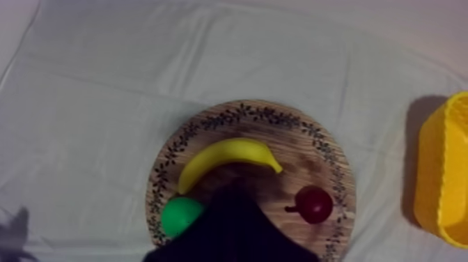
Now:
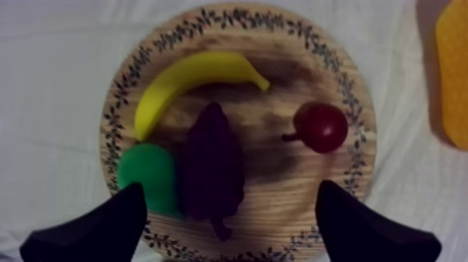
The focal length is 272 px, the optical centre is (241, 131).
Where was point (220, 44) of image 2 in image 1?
[251, 132]
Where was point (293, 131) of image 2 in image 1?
[293, 205]
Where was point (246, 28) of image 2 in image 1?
[271, 123]
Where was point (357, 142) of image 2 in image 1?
[339, 218]
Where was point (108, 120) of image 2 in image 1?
[157, 173]
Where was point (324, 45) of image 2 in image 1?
[326, 144]
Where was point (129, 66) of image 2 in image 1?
[180, 136]
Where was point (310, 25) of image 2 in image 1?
[319, 127]
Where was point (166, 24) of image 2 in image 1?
[211, 108]
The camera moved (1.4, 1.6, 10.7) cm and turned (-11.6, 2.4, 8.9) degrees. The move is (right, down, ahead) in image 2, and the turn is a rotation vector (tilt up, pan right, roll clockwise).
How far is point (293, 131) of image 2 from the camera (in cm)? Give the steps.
In image 1: (293, 205)
Lens distortion: small
Corrected for the turn = (293, 205) rotated by (11.6, -2.4, -8.9) degrees = (286, 140)
Shift in y = 140 - 131 = 9 px, too small to triangulate
Depth by eye ≈ 27.8 cm
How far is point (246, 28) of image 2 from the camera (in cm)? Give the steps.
In image 1: (271, 123)
Lens distortion: too large to triangulate
Depth by eye ≈ 27.5 cm
